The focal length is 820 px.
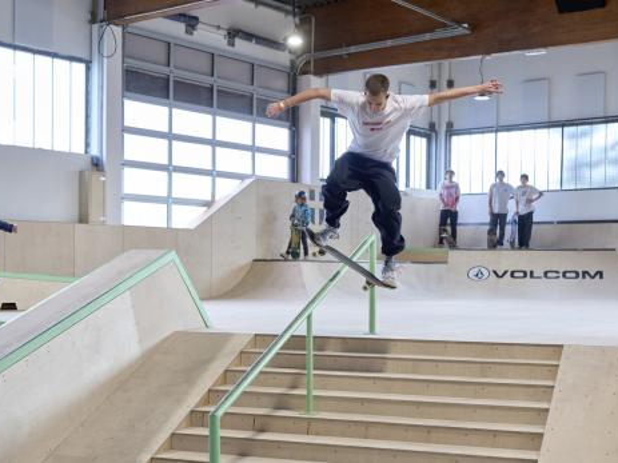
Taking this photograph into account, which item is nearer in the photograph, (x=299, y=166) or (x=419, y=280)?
(x=419, y=280)

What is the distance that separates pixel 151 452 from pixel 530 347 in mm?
3000

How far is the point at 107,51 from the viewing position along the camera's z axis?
16.0 m

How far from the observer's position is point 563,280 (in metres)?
15.4

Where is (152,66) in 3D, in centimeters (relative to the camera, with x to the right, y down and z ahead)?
(-326, -346, 1710)

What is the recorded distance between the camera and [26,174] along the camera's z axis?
48.4 feet

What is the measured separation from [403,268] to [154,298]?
930 centimetres

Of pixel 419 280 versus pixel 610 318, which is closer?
pixel 610 318

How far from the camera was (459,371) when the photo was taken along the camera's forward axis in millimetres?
6440

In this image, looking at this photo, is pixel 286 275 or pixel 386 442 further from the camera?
pixel 286 275

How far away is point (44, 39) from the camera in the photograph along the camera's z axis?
1508 cm

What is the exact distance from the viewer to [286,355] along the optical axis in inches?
277

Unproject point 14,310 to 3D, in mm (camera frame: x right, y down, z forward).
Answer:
(-4394, 1173, 12150)

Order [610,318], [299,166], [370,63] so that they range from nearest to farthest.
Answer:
1. [610,318]
2. [370,63]
3. [299,166]

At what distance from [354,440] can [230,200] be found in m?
11.7

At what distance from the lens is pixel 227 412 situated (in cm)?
633

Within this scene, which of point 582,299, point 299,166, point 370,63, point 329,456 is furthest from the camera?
point 299,166

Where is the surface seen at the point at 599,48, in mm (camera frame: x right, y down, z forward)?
(7516, -4726, 21433)

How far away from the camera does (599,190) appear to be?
21118 millimetres

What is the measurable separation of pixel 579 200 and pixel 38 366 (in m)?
18.0

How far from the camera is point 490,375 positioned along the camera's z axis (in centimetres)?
636

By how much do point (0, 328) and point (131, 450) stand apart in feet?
4.84

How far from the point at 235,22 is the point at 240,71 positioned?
1129 millimetres
